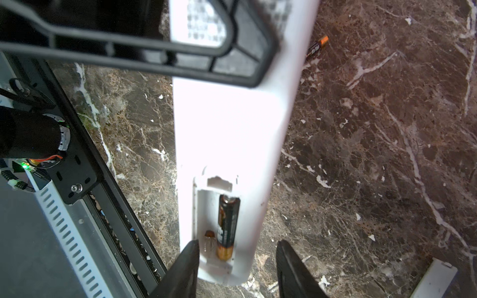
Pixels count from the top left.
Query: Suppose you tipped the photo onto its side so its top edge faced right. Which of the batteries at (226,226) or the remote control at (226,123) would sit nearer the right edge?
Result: The remote control.
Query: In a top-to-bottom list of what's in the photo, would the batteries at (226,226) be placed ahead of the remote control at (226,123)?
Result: No.
